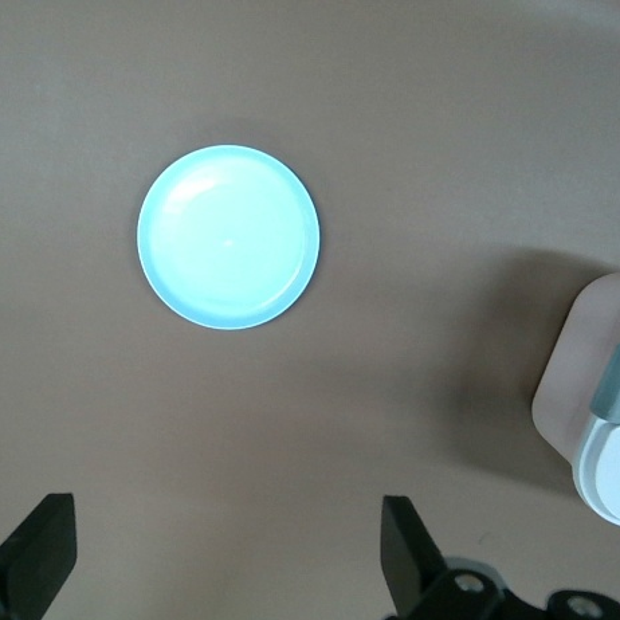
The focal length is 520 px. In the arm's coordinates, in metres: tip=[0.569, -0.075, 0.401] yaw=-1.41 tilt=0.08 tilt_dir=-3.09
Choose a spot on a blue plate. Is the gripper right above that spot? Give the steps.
Blue plate: pixel (227, 228)
Where the gripper would land: (254, 324)
Gap right in the image ≈ -0.025 m
Gap up in the image ≈ 0.099 m
Image right, in the arm's axes = (cos(yaw), sin(yaw)) = (cos(-1.41), sin(-1.41)) = (0.160, -0.987)
Image up, in the arm's axes = (-sin(yaw), cos(yaw)) = (0.987, 0.160)
Move = gap right · image right + gap up · image up = -0.025 · (0.160, -0.987) + 0.099 · (0.987, 0.160) = (0.094, 0.041) m
New position = tip + move = (0.569, -0.075) + (0.094, 0.041) = (0.663, -0.034) m
Length of the move = √(0.094² + 0.041²) = 0.103 m
Lined up (within 0.02 m)? 0.103 ≥ 0.02, so no
